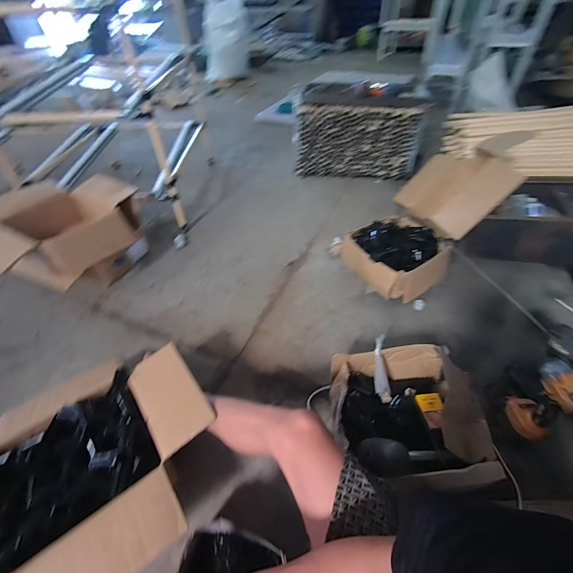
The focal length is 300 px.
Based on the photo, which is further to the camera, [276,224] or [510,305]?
[276,224]

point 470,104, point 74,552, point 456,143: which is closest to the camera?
point 74,552

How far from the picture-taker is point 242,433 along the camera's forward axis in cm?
64.2

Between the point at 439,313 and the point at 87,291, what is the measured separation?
1.403 metres

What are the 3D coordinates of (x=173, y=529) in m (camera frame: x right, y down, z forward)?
(-0.210, 0.455, 0.554)

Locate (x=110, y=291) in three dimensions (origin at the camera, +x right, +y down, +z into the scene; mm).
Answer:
(-707, 20, 1193)

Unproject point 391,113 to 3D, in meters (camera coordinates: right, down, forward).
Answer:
(0.551, -0.908, 1.557)

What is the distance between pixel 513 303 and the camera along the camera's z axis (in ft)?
3.521

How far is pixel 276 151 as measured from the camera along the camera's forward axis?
6.796 feet

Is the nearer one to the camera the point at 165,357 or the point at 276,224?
the point at 165,357

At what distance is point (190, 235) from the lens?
1456 millimetres

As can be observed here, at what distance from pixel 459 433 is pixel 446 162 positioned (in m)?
1.135

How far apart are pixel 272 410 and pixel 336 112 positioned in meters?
1.554

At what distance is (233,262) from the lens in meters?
1.353

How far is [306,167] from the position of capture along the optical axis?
1.783 metres

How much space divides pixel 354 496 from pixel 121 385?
605mm

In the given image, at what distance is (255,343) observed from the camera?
1.014m

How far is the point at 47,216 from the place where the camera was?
1.178 metres

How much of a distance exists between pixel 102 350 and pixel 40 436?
37.3cm

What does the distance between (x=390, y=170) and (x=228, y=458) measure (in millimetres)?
1686

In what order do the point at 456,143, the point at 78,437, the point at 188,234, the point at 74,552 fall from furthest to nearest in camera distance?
the point at 456,143
the point at 188,234
the point at 78,437
the point at 74,552

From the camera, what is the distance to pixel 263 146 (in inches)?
83.26

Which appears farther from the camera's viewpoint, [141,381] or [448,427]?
[141,381]
